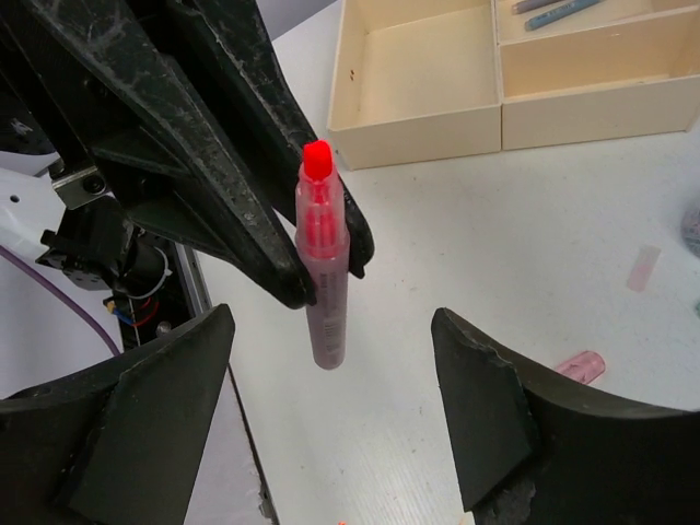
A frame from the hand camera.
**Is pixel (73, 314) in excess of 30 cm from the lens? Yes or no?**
yes

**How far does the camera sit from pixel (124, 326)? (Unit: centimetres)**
49.7 cm

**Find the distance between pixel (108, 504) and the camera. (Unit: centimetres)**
7.5 cm

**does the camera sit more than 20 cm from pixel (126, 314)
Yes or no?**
yes

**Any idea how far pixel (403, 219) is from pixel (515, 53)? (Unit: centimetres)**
19.2 cm

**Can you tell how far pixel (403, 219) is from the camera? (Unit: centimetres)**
44.8 cm

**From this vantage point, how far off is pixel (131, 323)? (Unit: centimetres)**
48.8 cm

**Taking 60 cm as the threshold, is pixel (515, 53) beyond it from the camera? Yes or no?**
no

